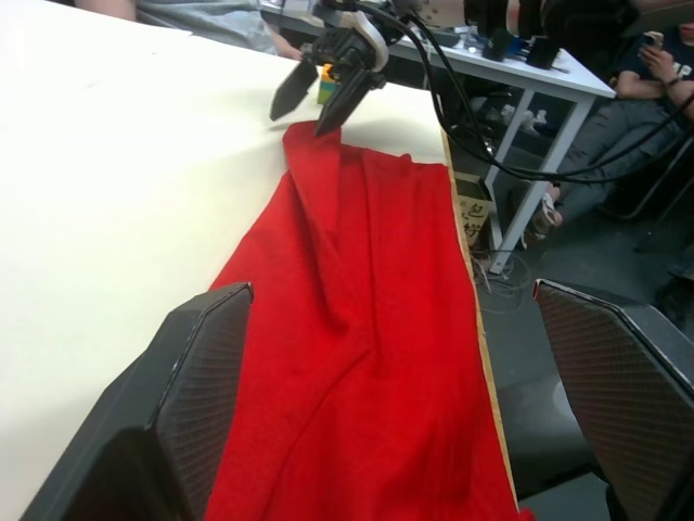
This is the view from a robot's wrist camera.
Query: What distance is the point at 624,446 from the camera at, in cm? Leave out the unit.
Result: 7.0
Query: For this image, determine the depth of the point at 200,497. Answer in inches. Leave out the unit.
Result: 2.6
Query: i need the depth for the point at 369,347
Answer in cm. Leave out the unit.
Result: 22.1
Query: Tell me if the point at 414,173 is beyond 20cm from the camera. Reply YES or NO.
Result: YES
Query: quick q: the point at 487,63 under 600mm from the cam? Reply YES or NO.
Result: NO
